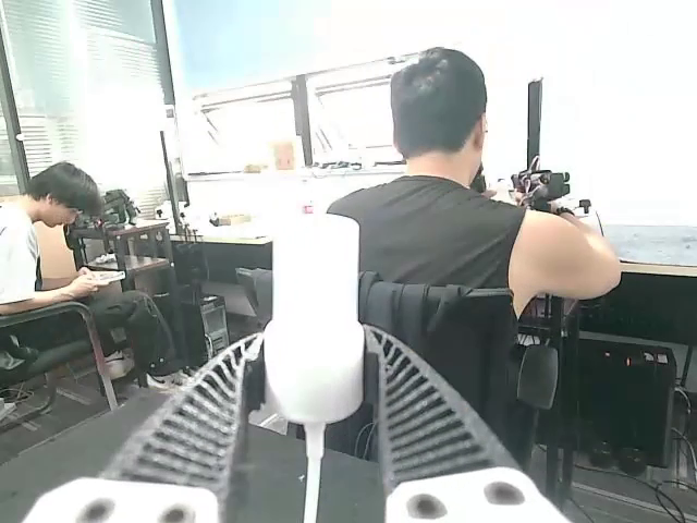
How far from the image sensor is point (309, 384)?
0.119 meters

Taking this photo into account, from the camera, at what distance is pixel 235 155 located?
9.830 feet

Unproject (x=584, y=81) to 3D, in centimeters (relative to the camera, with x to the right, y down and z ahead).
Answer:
(83.7, -60.7, 172.2)

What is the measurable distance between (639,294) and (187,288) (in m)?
1.791

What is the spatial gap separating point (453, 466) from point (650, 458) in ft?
5.525

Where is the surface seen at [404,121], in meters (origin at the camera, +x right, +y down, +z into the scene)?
(0.092, -0.201, 0.737)

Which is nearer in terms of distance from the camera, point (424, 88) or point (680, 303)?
point (424, 88)

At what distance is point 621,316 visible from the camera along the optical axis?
154.7 cm

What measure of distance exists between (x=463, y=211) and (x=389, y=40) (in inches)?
69.20

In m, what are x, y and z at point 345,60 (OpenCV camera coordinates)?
(0.014, -0.923, 2.339)

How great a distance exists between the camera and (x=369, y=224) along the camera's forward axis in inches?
27.37

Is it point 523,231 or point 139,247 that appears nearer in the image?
point 523,231

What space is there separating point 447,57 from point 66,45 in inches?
105.53

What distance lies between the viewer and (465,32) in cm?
195.2

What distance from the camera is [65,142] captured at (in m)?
2.678

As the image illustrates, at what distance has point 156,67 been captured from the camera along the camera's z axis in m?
3.089

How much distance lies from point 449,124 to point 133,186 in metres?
2.655

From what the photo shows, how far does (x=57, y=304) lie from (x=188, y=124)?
1.845 m

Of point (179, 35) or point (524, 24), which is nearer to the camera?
point (524, 24)

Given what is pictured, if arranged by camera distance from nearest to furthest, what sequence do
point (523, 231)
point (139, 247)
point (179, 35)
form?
1. point (523, 231)
2. point (139, 247)
3. point (179, 35)

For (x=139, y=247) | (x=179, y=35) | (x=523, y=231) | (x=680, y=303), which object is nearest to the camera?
(x=523, y=231)

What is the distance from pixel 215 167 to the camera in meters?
3.120

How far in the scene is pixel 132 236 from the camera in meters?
2.061
